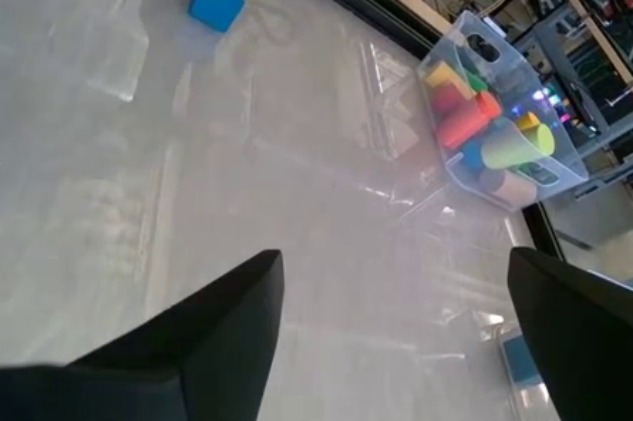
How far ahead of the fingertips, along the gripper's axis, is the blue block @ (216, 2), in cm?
about 25 cm
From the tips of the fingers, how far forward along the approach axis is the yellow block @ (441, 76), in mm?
about 417 mm
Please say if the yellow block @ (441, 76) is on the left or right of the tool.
right
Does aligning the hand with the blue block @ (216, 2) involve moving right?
no
